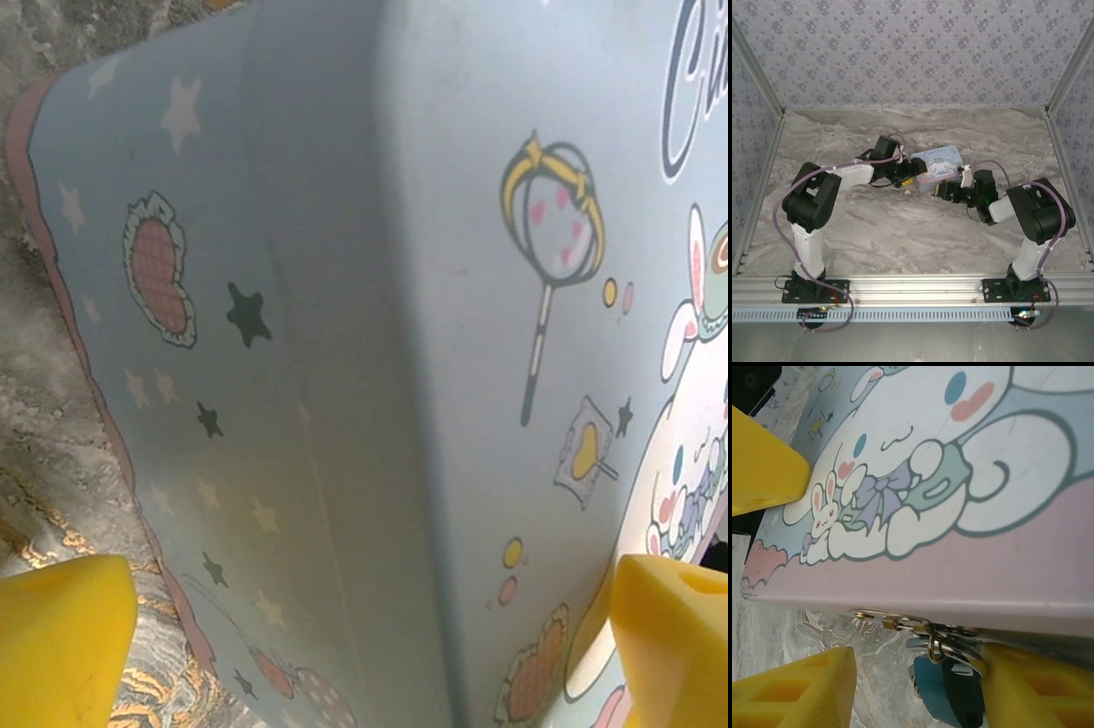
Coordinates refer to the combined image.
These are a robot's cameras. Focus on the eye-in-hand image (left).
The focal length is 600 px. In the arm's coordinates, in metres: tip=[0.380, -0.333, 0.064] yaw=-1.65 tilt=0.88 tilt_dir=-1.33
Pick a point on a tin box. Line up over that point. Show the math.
Tin box: at (372, 302)
Where the gripper would land: (370, 588)
Gap right in the image ≈ -0.026 m
Gap up in the image ≈ 0.048 m
Image right, in the arm's axes = (cos(yaw), sin(yaw)) = (cos(-1.65), sin(-1.65)) = (-0.079, -0.997)
Image up, in the arm's axes = (-sin(yaw), cos(yaw)) = (0.997, -0.079)
Move = gap right × image right + gap up × image up = -0.026 × (-0.079, -0.997) + 0.048 × (0.997, -0.079) = (0.050, 0.022) m
New position = tip + move = (0.380, -0.333) + (0.050, 0.022) = (0.430, -0.311) m
Length of the move = √(0.050² + 0.022²) = 0.055 m
Already lined up (within 0.02 m)? 0.055 ≥ 0.02, so no
